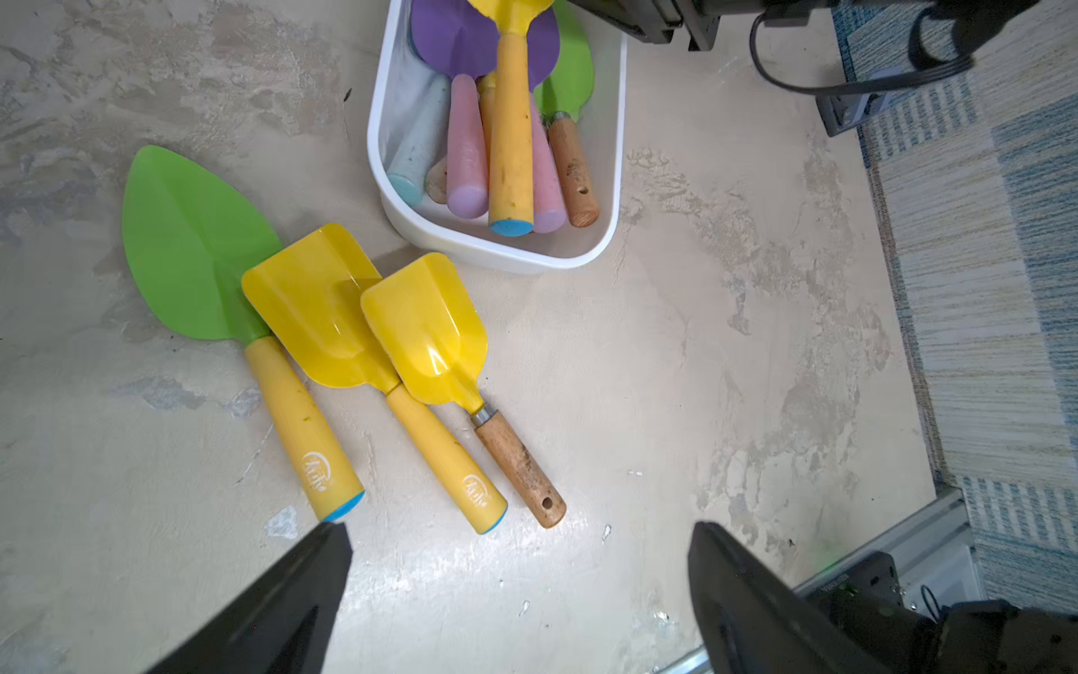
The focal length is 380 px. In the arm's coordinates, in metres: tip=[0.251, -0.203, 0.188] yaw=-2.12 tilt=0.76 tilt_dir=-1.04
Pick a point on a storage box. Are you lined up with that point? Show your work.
Storage box: pixel (501, 256)
Going straight down, the gripper lands at: (414, 456)
Offset right in the image ≈ 0.037 m
Offset up in the image ≈ 0.115 m
Image right, in the arm's axes = (cos(yaw), sin(yaw)) = (cos(-2.12), sin(-2.12)) = (-0.522, -0.853)
Image up, in the arm's axes = (-sin(yaw), cos(yaw)) = (0.853, -0.522)
Move = offset right × image right + offset up × image up = 0.037 × (-0.522, -0.853) + 0.115 × (0.853, -0.522) = (0.079, -0.092) m
New position = tip + move = (0.251, -0.203) + (0.079, -0.092) = (0.330, -0.295) m
Length of the move = √(0.079² + (-0.092)²) = 0.121 m
Lined up (within 0.02 m)? 0.121 ≥ 0.02, so no
